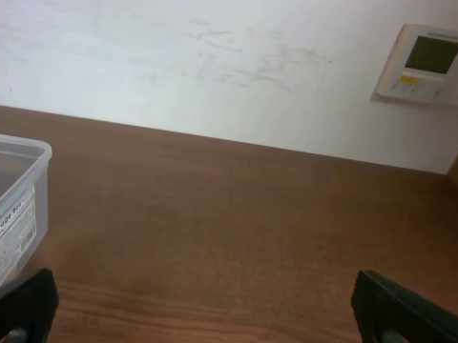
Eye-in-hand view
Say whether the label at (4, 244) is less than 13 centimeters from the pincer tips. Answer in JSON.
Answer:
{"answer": false}
